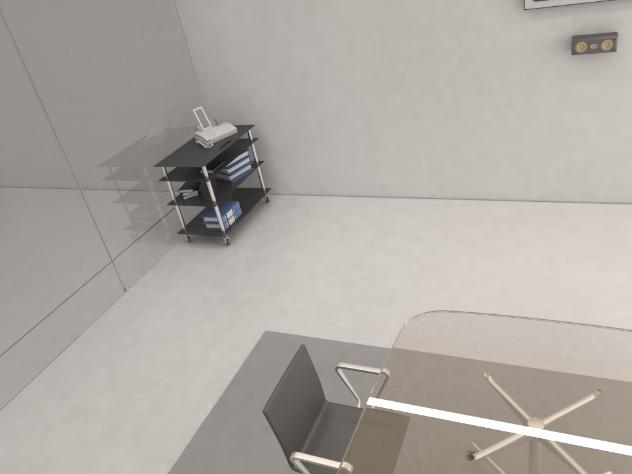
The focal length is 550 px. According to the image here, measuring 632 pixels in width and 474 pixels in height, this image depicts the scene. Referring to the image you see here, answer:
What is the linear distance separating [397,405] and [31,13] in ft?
12.0

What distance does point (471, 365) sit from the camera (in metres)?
2.45

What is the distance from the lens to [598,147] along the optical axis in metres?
4.48

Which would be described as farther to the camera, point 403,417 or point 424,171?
point 424,171

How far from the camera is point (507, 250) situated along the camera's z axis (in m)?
4.38

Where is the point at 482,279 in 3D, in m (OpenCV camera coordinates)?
(1.25, 0.32, 4.12)

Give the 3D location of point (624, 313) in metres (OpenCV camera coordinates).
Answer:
(2.00, 0.49, 3.55)

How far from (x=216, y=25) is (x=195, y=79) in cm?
61

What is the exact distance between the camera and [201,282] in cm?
478

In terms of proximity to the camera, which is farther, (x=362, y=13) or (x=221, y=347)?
(x=362, y=13)

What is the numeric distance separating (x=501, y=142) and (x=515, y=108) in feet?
1.04

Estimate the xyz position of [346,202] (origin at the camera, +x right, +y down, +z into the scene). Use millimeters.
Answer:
(311, -349, 5574)

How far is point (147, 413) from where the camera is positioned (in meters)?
3.56

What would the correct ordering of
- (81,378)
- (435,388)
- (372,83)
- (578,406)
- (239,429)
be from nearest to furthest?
1. (578,406)
2. (435,388)
3. (239,429)
4. (81,378)
5. (372,83)

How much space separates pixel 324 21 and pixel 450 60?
1156 mm

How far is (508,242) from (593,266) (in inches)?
26.5

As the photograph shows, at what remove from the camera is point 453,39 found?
4.47 metres

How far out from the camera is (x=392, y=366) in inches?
99.5

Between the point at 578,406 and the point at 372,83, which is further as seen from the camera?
the point at 372,83

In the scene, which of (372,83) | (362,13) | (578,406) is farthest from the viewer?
(372,83)

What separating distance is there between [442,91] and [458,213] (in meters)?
1.10

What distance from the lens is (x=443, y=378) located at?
241 centimetres

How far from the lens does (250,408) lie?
11.2 ft
